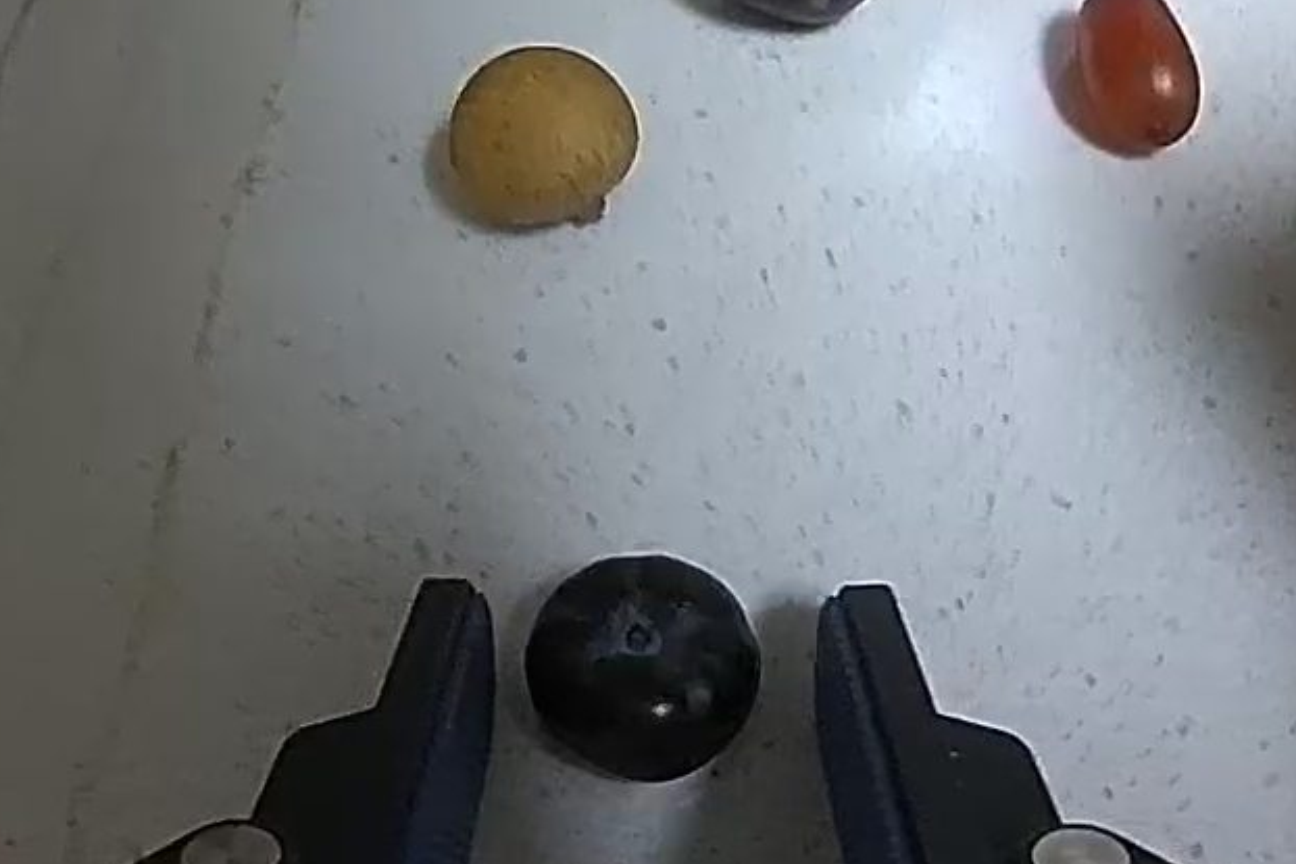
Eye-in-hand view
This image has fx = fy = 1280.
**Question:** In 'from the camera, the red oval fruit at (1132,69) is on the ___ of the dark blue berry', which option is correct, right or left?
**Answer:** right

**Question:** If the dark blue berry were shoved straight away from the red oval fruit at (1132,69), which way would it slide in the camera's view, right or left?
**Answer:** left

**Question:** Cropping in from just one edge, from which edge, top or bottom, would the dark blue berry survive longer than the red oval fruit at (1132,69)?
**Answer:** top

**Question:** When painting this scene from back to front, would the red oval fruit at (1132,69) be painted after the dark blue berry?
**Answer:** no

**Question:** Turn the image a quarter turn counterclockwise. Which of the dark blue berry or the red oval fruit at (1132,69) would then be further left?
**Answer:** the red oval fruit

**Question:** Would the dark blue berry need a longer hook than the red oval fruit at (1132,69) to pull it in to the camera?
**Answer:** no

